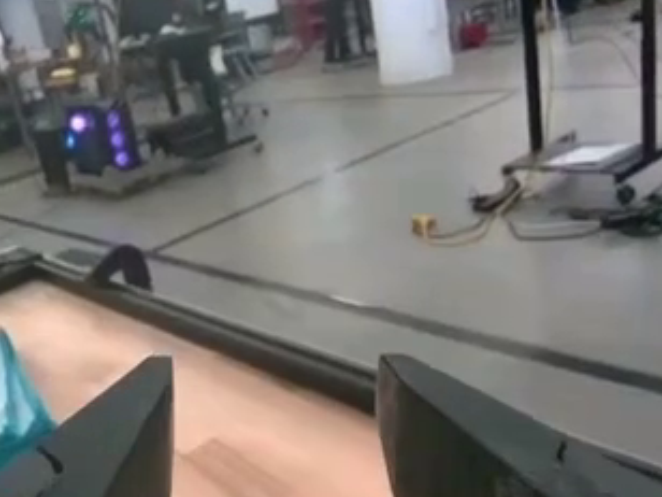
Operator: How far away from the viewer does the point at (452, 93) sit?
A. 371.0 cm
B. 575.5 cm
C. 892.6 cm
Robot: B.
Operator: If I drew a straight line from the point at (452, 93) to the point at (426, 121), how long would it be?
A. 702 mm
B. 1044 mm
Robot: A.
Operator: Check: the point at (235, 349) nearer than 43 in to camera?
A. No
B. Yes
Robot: B.
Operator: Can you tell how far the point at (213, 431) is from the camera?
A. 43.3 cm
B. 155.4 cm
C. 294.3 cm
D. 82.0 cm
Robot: A.
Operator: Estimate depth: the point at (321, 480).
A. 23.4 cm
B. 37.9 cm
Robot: B.
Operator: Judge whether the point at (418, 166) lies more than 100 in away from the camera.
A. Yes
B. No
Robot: A.
